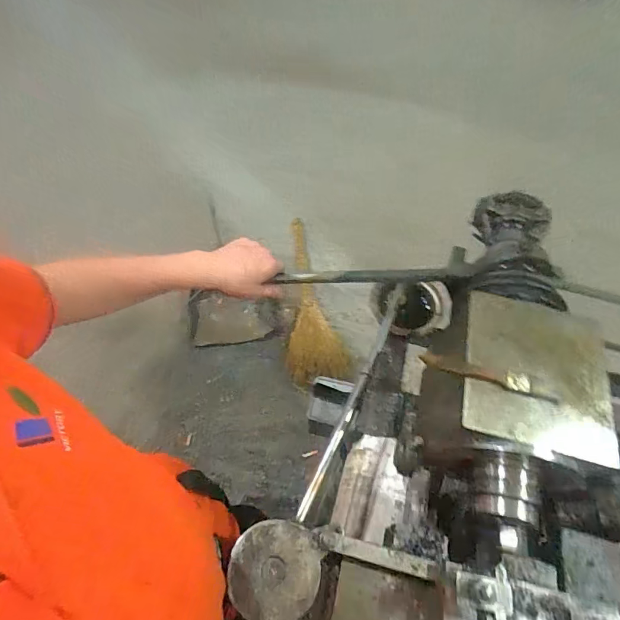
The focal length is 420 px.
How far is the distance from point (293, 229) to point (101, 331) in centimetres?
87.0

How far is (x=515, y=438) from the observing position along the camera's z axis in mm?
425

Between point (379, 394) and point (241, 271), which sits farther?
point (379, 394)

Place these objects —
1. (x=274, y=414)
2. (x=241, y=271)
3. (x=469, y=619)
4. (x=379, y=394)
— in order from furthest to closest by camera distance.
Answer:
(x=274, y=414)
(x=379, y=394)
(x=241, y=271)
(x=469, y=619)

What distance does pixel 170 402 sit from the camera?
57.24 inches

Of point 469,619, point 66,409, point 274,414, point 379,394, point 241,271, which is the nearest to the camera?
point 66,409

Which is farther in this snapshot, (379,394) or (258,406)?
(258,406)

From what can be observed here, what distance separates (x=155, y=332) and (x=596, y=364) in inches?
54.19

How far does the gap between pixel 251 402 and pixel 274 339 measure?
256mm

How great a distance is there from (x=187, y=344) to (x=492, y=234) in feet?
3.868

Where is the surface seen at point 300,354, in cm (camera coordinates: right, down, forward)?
(-3.6, 16.7, 157.1)

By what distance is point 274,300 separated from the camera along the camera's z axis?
5.514ft

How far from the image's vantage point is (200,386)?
1.499 metres

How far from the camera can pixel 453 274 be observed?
0.623m

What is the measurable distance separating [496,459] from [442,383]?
313 millimetres

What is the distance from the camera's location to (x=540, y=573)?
1.647 ft

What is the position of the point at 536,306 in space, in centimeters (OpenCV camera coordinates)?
(27.4, -0.4, 51.1)

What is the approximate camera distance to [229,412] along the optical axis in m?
1.479

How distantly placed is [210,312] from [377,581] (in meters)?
1.265

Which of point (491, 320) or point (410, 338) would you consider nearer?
point (491, 320)

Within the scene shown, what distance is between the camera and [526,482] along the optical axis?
451 millimetres

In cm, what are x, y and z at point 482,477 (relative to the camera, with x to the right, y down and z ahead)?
(18.9, 18.4, 46.3)

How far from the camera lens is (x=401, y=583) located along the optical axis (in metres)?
0.470
